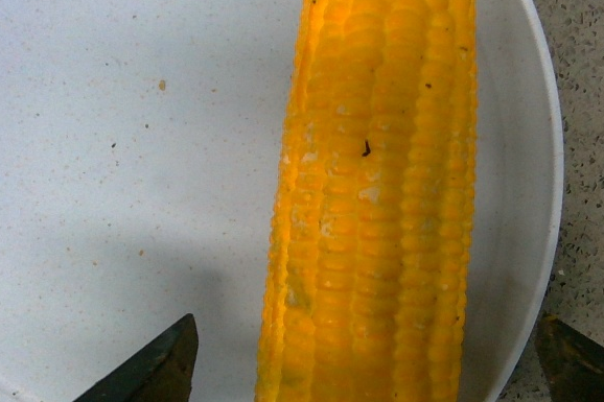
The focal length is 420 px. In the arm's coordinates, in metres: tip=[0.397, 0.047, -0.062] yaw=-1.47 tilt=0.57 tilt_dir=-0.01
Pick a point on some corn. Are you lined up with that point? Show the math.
Corn: at (364, 305)
Where the gripper would land: (357, 324)
Offset right in the image ~ -0.002 m
Offset up in the image ~ 0.007 m
Image right, in the arm's axes = (cos(yaw), sin(yaw)) = (cos(-1.47), sin(-1.47)) = (0.101, -0.995)
Image up, in the arm's axes = (-sin(yaw), cos(yaw)) = (0.995, 0.101)
Move = offset right * image right + offset up * image up = -0.002 * (0.101, -0.995) + 0.007 * (0.995, 0.101) = (0.007, 0.003) m
New position = tip + move = (0.397, 0.047) + (0.007, 0.003) = (0.404, 0.050) m
Length of the move = sqrt(0.007**2 + 0.003**2) = 0.008 m
Lined up (within 0.02 m)? 0.008 < 0.02, so yes
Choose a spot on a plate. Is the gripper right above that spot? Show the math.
Plate: at (139, 90)
Where the gripper would land: (357, 324)
Offset right in the image ~ -0.064 m
Offset up in the image ~ 0.066 m
Image right, in the arm's axes = (cos(yaw), sin(yaw)) = (cos(-1.47), sin(-1.47)) = (0.101, -0.995)
Image up, in the arm's axes = (-sin(yaw), cos(yaw)) = (0.995, 0.101)
Move = offset right * image right + offset up * image up = -0.064 * (0.101, -0.995) + 0.066 * (0.995, 0.101) = (0.059, 0.070) m
New position = tip + move = (0.397, 0.047) + (0.059, 0.070) = (0.456, 0.117) m
Length of the move = sqrt(0.059**2 + 0.070**2) = 0.092 m
Lined up (within 0.02 m)? 0.092 >= 0.02, so no
